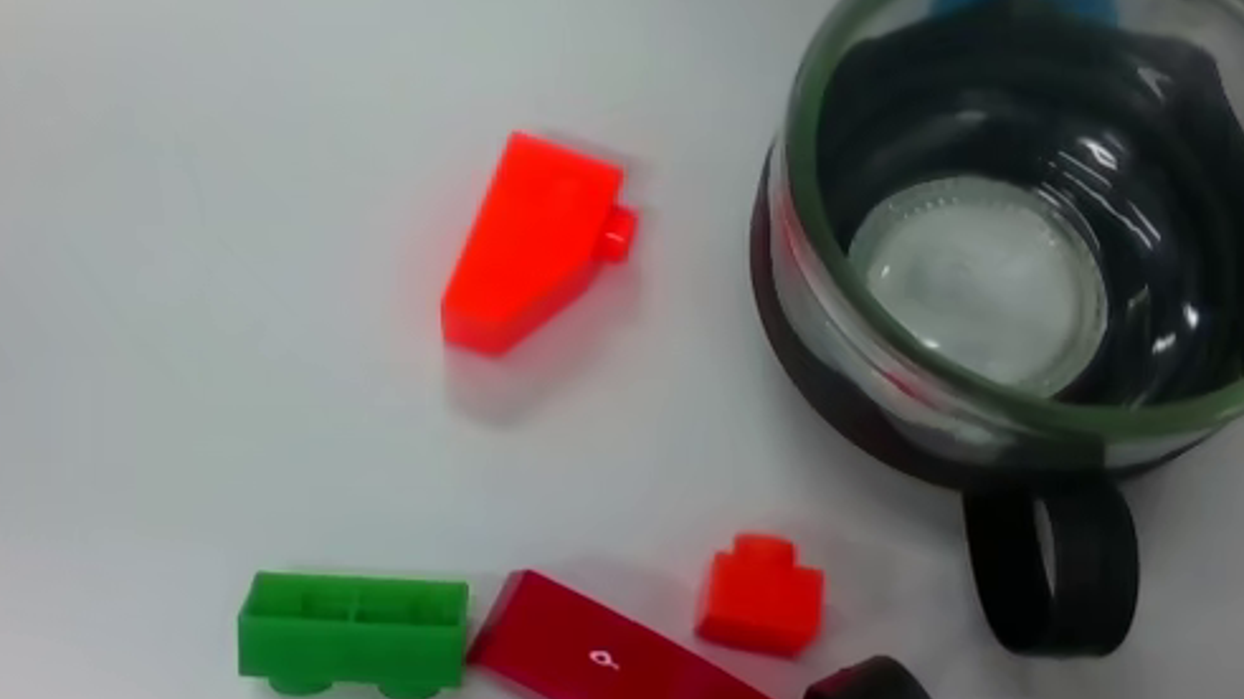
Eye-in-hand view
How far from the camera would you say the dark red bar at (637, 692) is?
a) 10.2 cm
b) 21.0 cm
b
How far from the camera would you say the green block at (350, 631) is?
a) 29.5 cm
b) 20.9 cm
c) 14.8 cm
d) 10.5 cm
b
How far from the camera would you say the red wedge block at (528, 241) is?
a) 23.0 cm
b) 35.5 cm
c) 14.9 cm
a
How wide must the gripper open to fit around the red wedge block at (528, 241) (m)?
0.020 m
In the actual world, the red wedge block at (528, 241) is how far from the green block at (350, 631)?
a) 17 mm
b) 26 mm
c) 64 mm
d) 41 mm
c
